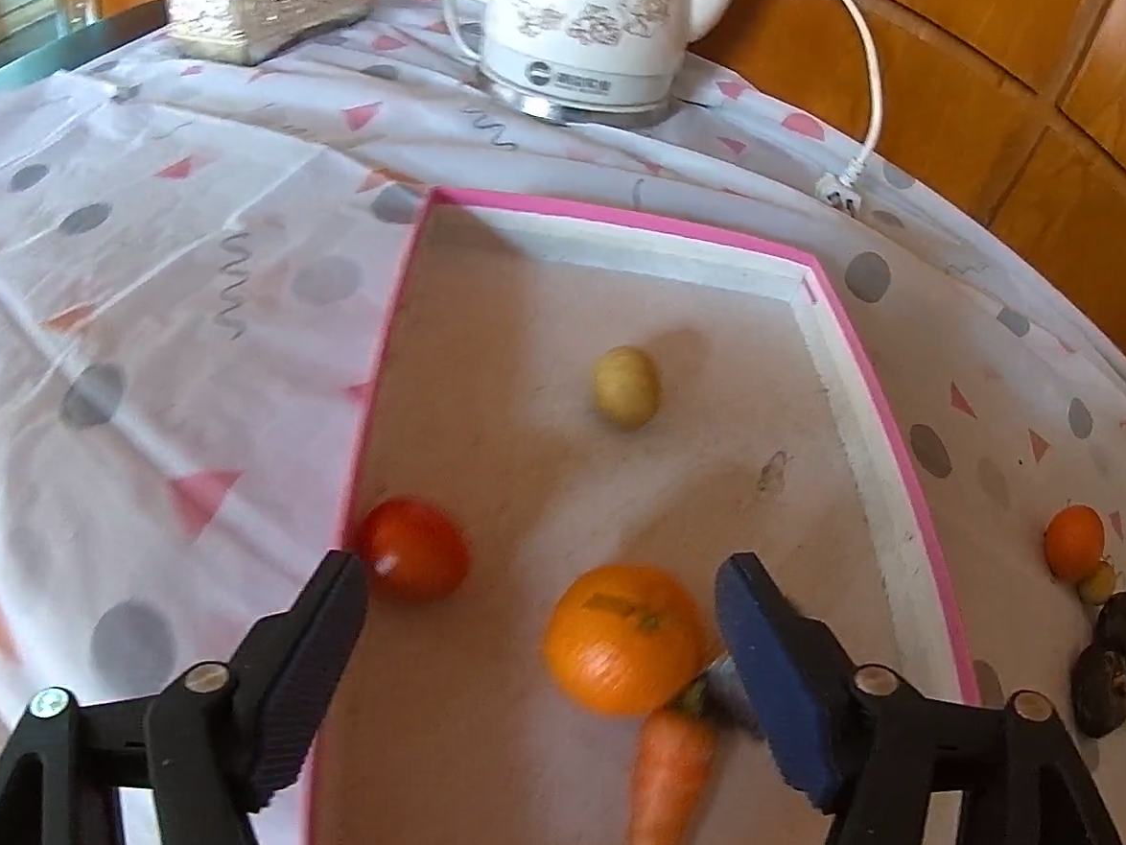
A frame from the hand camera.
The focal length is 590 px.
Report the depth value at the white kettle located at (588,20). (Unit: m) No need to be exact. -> around 0.31 metres
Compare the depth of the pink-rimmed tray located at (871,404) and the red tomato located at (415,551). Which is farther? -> the pink-rimmed tray
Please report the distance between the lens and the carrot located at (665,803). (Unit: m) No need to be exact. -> around 0.12 metres
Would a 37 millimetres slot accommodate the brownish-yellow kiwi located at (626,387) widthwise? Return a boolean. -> true
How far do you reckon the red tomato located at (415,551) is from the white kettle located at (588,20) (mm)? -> around 330 millimetres
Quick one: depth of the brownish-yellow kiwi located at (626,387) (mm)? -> around 196 millimetres
